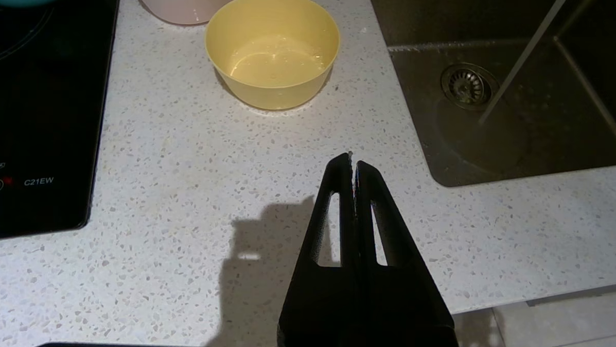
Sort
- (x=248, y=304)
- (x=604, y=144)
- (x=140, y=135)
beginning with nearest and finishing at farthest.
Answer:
(x=248, y=304) → (x=140, y=135) → (x=604, y=144)

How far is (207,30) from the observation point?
30.3 centimetres

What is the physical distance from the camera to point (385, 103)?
0.320 m

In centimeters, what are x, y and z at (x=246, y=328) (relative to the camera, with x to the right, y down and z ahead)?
(-4.3, 11.0, 23.4)

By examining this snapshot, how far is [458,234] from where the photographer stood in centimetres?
26.1

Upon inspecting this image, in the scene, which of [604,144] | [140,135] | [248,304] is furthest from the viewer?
[604,144]

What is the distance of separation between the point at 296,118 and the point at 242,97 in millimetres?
53

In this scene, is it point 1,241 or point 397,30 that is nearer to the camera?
point 1,241

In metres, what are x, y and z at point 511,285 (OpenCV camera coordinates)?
(0.154, 0.085, 0.243)

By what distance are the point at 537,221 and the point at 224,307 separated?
25.6 centimetres

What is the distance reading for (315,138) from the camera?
304 mm

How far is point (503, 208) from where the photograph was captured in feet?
0.885

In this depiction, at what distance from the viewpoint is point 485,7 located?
617 millimetres

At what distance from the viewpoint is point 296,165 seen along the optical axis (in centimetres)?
29.1

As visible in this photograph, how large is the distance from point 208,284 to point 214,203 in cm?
6.4

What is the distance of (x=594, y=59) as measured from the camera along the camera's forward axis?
0.607 meters

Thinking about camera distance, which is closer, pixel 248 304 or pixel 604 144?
pixel 248 304

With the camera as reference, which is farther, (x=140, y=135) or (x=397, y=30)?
(x=397, y=30)

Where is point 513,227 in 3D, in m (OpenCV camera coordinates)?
(0.166, 0.043, 0.263)

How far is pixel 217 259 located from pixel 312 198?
3.47 inches

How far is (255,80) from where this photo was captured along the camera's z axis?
329 mm

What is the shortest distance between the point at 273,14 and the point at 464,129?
39.7cm

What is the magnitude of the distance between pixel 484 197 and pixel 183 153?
260mm
